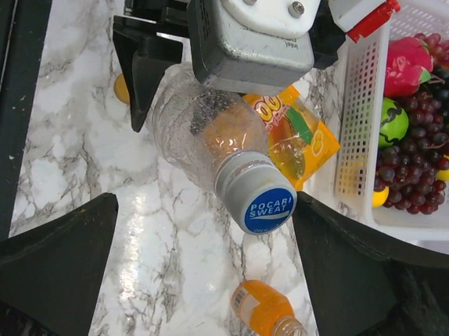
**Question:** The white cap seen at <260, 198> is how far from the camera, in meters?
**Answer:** 0.128 metres

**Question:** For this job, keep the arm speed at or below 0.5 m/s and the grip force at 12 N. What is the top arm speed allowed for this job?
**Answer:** 0.5 m/s

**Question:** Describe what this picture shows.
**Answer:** A robot gripper is near a clear bottle above a marble-patterned surface, with an orange bottle, a yellow packet and a white basket of fruit around it.

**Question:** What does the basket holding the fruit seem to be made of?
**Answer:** It seems to be made of white plastic.

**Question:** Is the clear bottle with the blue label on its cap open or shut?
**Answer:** The bottle is shut, with its cap on.

